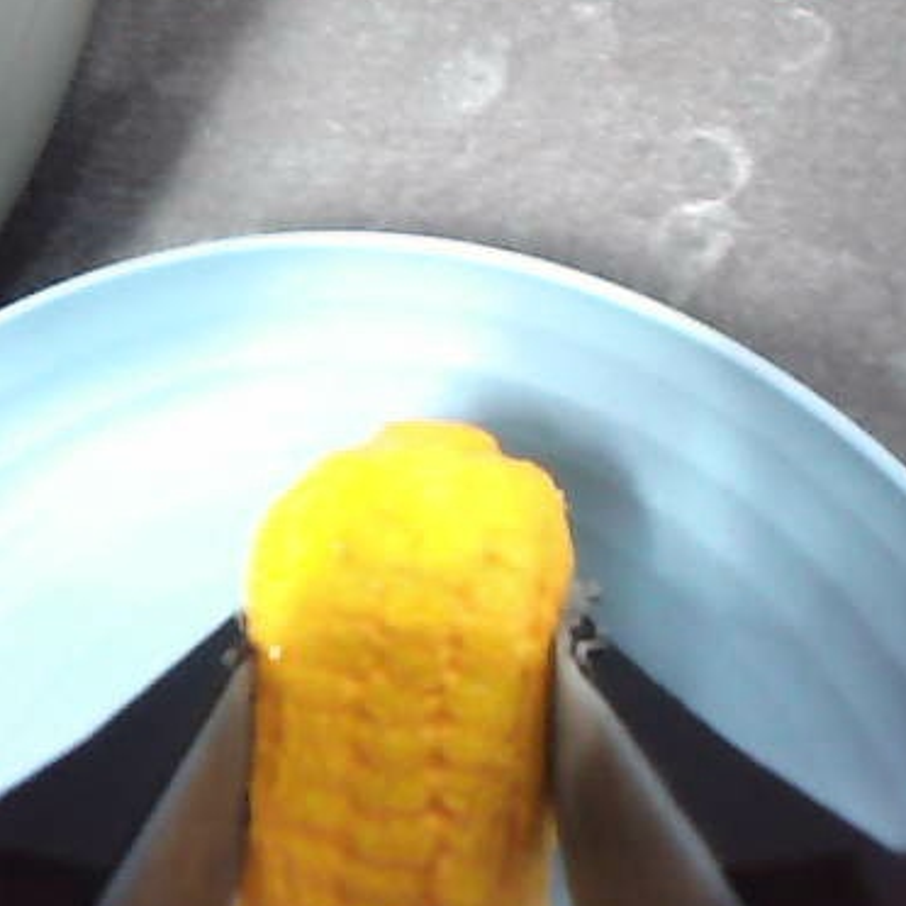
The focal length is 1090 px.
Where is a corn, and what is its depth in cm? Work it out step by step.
Position in the image: (415, 563)
Edges: (257, 714), (544, 730)
Size in pixels = √((544 − 257)² + (730 − 714)²) = 287 px
Real size ≈ 3.0 cm
Distance from the camera = focal length × real size ÷ size in pixels = 1090 × 3.0 ÷ 287 = 11.4 cm
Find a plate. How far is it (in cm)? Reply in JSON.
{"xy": [13, 529], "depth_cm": 16.5}
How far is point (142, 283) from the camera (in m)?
0.153
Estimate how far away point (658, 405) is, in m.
0.141
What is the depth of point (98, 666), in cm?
16.1
